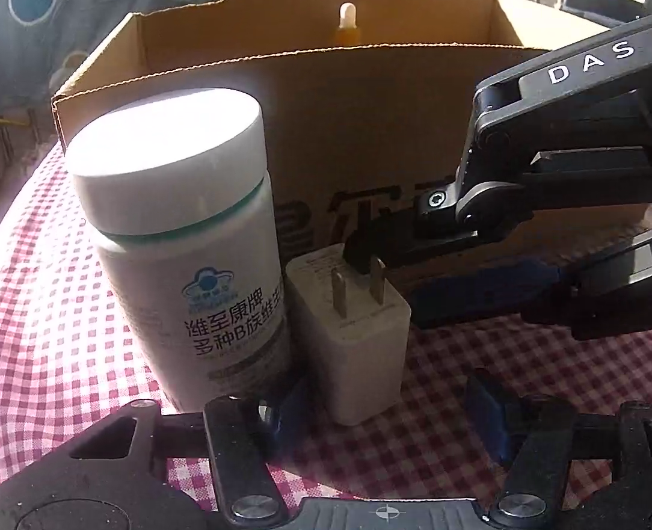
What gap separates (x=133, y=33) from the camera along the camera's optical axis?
235mm

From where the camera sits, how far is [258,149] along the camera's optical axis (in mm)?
100

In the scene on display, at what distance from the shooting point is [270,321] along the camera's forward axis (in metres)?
0.12

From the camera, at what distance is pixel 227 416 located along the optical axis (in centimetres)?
9.3

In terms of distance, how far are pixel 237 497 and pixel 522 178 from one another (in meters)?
0.09

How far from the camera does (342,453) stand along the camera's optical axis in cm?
13.9

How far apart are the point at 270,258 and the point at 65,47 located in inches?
60.72

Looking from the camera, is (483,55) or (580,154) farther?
(483,55)

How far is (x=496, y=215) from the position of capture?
0.335 feet

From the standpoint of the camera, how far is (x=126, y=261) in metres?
0.09

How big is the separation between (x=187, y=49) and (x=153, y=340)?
0.24 meters

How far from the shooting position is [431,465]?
133 millimetres

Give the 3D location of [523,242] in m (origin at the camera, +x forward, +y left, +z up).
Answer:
(0.206, -0.096, 0.011)

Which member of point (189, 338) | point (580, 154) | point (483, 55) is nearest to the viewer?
point (580, 154)

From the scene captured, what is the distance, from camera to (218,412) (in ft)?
0.31

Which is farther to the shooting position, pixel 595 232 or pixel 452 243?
pixel 595 232

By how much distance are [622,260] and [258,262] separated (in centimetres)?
11.3

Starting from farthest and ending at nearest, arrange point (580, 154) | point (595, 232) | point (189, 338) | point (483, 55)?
point (595, 232) → point (483, 55) → point (189, 338) → point (580, 154)

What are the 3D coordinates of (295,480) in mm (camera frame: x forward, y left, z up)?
(133, 11, -68)

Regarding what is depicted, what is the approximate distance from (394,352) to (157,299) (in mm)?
71

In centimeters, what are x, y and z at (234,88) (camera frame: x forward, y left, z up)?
(12.0, 2.7, 5.0)

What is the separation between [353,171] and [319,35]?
201mm

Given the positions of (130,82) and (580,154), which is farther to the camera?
(130,82)
